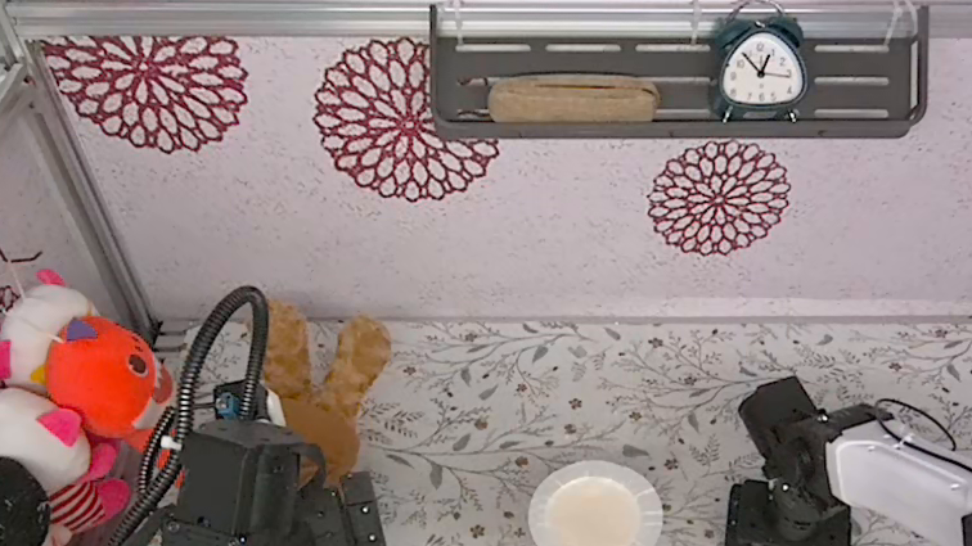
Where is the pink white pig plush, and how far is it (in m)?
(73, 469), 0.889 m
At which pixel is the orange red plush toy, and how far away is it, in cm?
(93, 362), 88.8 cm
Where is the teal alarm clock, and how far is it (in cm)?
(760, 68), 91.4 cm
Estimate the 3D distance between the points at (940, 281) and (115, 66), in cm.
100.7
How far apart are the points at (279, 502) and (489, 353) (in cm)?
67.2
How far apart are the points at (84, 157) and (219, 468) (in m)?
0.716
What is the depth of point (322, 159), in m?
1.094
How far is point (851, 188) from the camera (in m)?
1.139
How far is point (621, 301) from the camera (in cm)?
126.7
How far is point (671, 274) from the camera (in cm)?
123.6
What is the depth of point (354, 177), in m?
1.116
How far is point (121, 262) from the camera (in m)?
1.177
